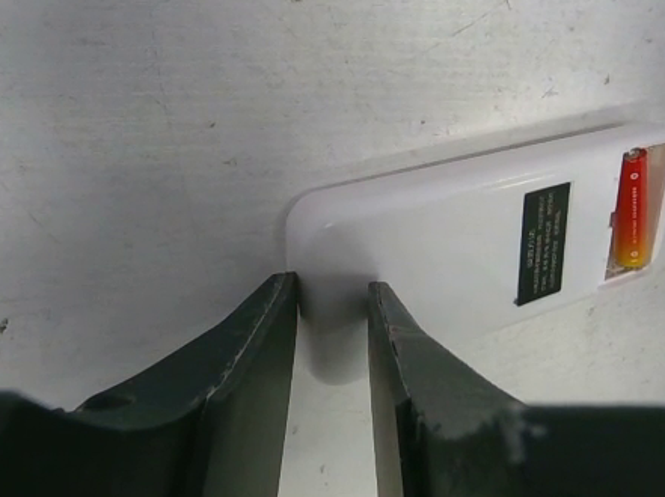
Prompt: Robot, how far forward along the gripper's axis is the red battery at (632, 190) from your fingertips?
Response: 48 mm.

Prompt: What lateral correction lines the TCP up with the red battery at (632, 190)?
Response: Right by 95 mm.

